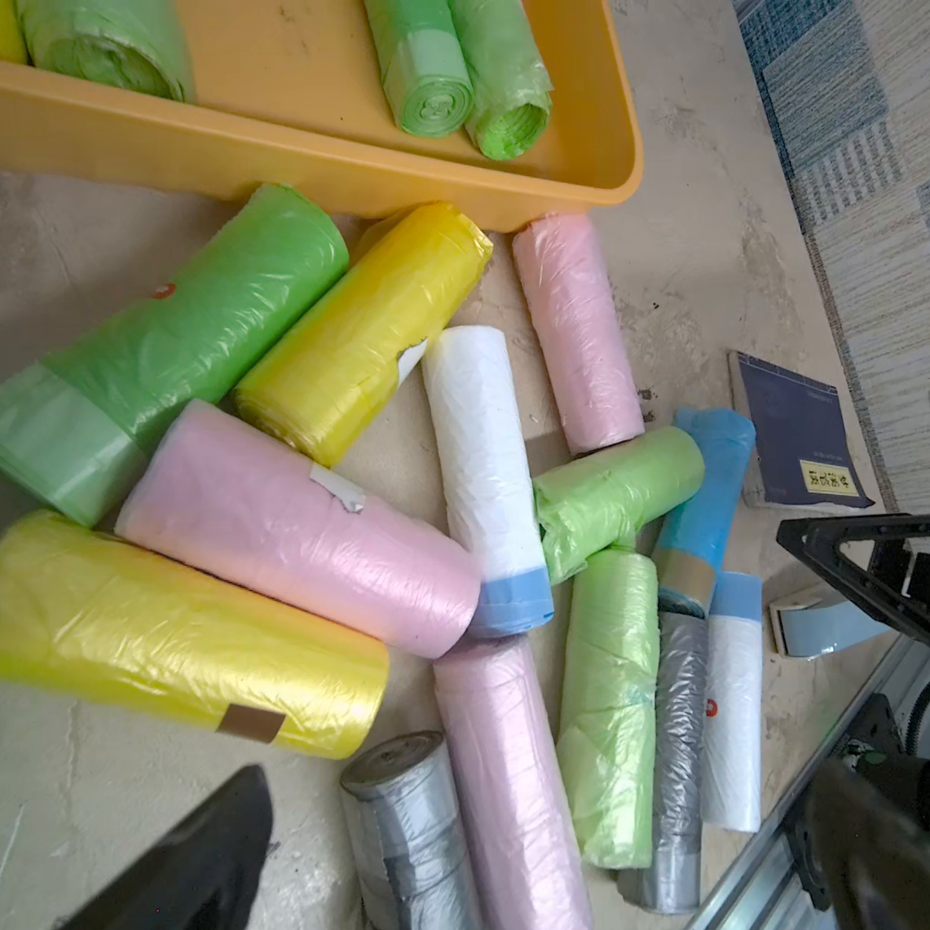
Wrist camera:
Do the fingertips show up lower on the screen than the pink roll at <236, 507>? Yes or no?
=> yes
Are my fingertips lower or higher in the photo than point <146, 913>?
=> higher
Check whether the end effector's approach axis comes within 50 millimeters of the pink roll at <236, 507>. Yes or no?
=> no
